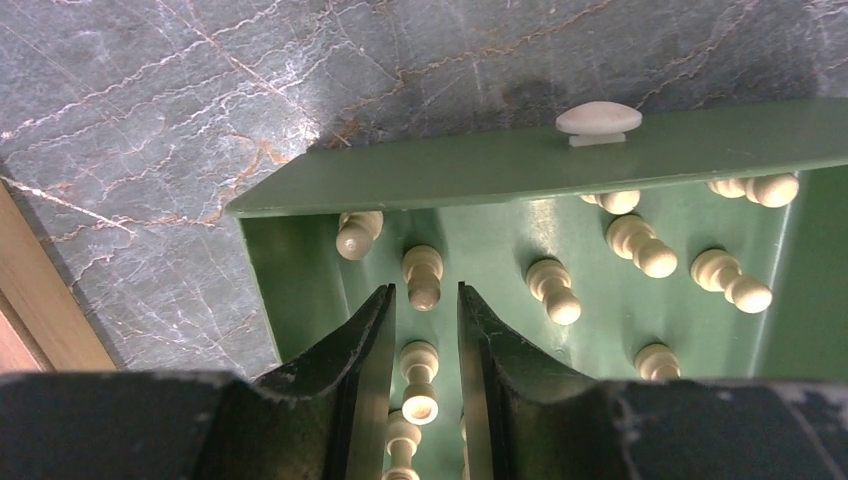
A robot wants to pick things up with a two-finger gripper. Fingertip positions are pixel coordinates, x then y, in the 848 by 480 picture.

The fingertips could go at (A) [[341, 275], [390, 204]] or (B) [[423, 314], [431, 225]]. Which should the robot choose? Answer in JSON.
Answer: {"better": "B", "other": "misses"}

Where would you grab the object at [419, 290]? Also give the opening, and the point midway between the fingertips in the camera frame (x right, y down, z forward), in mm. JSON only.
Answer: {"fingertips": [[387, 273], [458, 268]], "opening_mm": 27, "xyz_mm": [-3, 11, 163]}

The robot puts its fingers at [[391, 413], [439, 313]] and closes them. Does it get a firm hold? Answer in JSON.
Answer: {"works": true}

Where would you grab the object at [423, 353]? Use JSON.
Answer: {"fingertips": [[378, 366], [461, 365]]}

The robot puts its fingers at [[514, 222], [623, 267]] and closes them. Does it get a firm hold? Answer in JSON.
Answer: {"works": false, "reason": "slips"}

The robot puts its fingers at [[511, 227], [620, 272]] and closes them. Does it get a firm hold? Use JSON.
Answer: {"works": false, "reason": "slips"}

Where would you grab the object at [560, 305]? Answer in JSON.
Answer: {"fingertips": [[506, 304], [592, 256]]}

